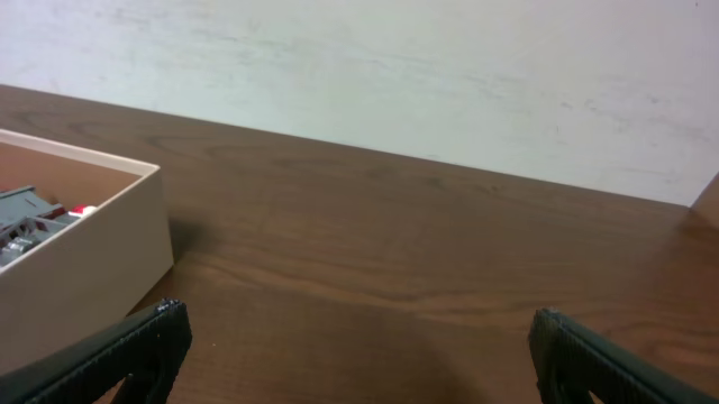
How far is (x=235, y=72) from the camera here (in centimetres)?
57.2

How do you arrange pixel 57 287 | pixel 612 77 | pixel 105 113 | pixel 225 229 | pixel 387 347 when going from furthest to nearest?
1. pixel 105 113
2. pixel 612 77
3. pixel 225 229
4. pixel 387 347
5. pixel 57 287

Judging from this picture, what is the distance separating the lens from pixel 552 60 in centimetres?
52.5

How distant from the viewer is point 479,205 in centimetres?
51.0

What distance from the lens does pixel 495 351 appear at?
0.30 meters

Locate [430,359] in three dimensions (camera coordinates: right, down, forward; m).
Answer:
(0.059, 0.125, 0.286)

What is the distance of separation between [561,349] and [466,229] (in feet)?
1.26

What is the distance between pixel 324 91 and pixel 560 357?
1.787ft

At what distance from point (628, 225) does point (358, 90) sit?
0.45 m

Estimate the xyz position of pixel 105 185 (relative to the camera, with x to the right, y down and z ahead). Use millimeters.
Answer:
(-199, -12, 286)

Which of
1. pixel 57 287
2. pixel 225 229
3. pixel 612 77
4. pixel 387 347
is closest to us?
pixel 57 287

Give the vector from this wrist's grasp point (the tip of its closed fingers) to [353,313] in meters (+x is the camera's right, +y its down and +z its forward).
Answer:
(-0.002, 0.063, 0.219)

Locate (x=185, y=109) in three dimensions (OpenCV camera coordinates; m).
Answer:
(-0.286, -0.153, 0.611)

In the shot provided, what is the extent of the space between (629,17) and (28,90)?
3.066ft

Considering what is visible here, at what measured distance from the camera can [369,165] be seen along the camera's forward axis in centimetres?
56.4

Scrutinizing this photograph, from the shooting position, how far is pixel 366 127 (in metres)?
0.60

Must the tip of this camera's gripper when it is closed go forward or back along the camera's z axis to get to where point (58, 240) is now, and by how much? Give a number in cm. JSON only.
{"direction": "forward", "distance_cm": 10.4}

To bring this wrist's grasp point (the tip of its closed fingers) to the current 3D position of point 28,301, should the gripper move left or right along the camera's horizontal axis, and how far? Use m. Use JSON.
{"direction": "left", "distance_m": 0.171}

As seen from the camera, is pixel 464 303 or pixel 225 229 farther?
pixel 225 229

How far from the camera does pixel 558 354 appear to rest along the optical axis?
0.270 ft

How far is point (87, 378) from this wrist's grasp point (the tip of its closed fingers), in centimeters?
5.7

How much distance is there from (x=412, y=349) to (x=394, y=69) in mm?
410

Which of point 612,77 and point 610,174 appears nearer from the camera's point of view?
point 612,77

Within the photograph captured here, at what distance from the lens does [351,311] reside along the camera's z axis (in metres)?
0.32

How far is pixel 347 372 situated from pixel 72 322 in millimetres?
181

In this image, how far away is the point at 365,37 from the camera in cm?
53.0
